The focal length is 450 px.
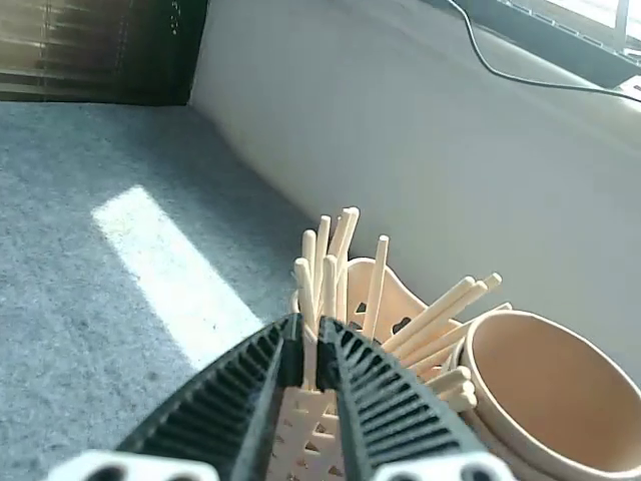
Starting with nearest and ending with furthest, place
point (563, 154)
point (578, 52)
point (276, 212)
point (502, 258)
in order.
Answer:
point (578, 52) < point (563, 154) < point (502, 258) < point (276, 212)

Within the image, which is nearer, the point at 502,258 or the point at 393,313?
the point at 393,313

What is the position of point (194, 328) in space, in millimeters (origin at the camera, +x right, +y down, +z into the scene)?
(-115, 73, 376)

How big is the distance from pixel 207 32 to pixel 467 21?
0.43 m

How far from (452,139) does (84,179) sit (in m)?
0.38

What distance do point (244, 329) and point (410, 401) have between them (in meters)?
0.32

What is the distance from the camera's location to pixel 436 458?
77 mm

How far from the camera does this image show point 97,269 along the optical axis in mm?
390

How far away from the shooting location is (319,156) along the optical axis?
55.8 centimetres

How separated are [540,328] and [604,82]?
22.4cm

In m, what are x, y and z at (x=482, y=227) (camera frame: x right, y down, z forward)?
(0.144, -0.013, 0.437)

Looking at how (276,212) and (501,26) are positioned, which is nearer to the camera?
(501,26)

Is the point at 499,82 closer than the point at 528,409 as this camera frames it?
No

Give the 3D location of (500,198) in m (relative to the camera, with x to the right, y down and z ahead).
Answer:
(0.156, -0.039, 0.421)

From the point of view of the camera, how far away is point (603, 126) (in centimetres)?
32.5

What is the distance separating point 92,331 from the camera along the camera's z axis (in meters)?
0.34

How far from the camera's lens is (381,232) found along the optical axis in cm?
52.0

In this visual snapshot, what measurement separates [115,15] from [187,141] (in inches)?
6.95

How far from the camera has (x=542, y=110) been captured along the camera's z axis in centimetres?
36.6

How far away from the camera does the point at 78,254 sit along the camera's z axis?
39.5cm

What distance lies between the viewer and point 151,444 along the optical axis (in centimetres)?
8.0

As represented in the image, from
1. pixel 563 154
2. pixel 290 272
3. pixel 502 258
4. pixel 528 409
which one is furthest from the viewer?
pixel 290 272

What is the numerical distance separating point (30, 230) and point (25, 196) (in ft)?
0.18
